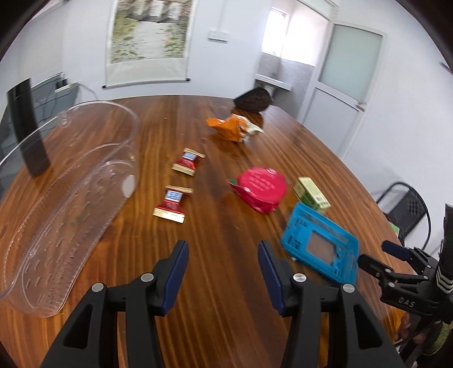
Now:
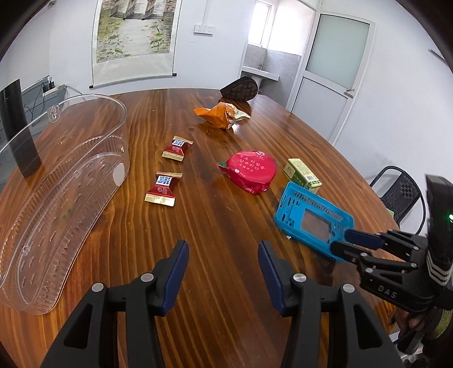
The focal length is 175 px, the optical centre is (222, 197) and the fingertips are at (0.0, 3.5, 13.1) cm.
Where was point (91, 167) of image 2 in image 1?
[101, 175]
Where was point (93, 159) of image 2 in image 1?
[103, 166]
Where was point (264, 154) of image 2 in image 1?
[274, 173]
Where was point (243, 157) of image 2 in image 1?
[254, 175]
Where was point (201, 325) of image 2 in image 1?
[202, 339]
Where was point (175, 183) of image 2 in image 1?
[184, 199]
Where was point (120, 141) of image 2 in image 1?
[131, 150]
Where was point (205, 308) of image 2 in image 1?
[207, 323]
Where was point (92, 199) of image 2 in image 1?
[100, 209]
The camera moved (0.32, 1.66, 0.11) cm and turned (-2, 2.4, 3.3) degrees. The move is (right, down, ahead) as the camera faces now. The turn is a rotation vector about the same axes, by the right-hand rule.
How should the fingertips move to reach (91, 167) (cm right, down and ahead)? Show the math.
In image 1: (101, 175)
Lens distortion: too large to triangulate
Depth ≈ 15.1 cm
Right of the camera ≈ -14.5 cm
Down from the camera ≈ -3.3 cm
From the fingertips = (right, down, depth) - fingertips = (-14.5, -3.3, 15.1) - (0.0, 3.5, 13.1) = (-14.5, -6.8, 2.0) cm
Would the fingertips close on that exact spot? no
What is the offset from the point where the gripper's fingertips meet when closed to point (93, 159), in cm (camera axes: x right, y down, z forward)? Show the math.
In image 1: (103, 166)
Lens distortion: too large to triangulate
Depth ≈ 15.0 cm
Right of the camera ≈ -14.2 cm
Down from the camera ≈ -4.2 cm
From the fingertips = (right, down, depth) - fingertips = (-14.2, -4.2, 15.0) - (0.0, 3.5, 13.1) = (-14.2, -7.7, 1.9) cm
Would the fingertips close on that exact spot? no
